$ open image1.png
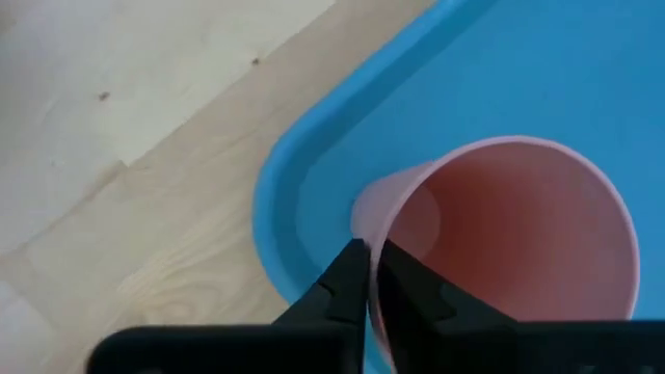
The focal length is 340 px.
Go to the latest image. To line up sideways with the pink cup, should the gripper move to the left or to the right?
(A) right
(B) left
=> A
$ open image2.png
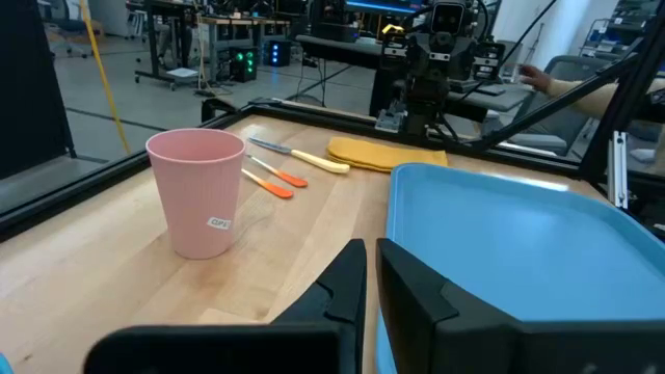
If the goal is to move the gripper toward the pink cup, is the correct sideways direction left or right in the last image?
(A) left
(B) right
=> A
